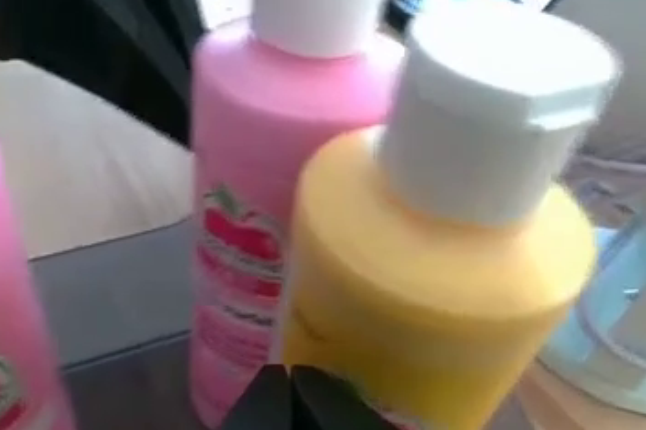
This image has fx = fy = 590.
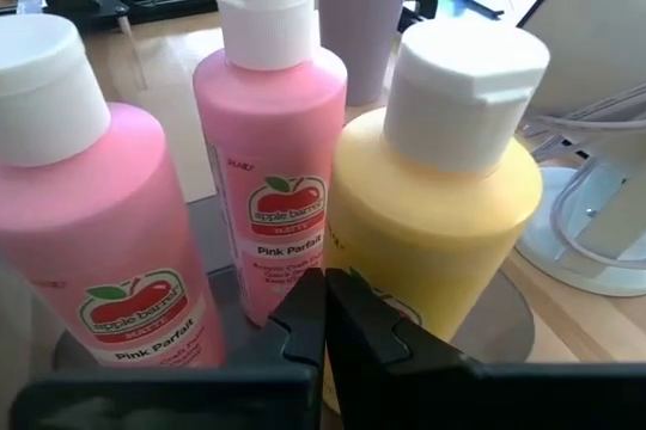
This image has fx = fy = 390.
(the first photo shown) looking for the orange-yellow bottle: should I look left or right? right
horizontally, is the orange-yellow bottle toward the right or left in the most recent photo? right
